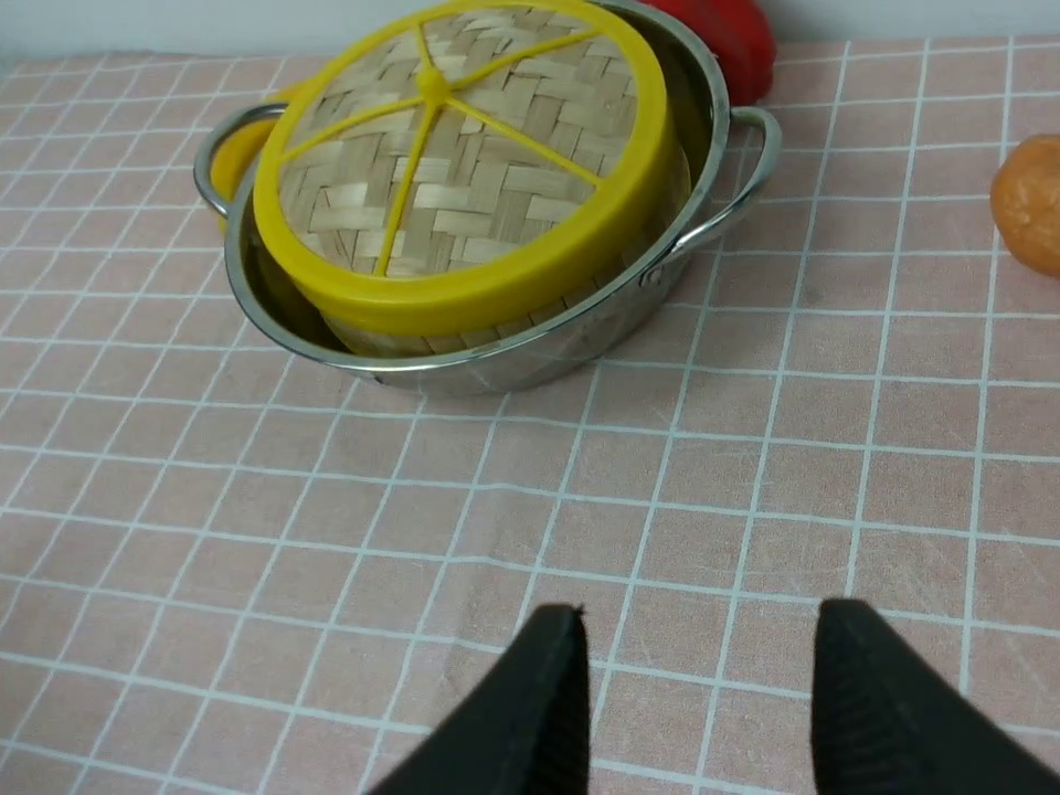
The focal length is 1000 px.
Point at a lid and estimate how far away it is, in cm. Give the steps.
Position in the image: (491, 106)
Edges: (263, 236), (665, 95)
Size in pixels = √((665 − 263)² + (236 − 95)²) = 426 px
Physical size ≈ 21.2 cm
Depth = focal length × physical size ÷ size in pixels = 1000 × 21.2 ÷ 426 = 49.8 cm
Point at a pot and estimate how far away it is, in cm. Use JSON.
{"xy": [506, 366], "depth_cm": 48.6}
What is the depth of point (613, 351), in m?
0.53
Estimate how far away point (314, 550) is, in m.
0.51
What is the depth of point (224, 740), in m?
0.46
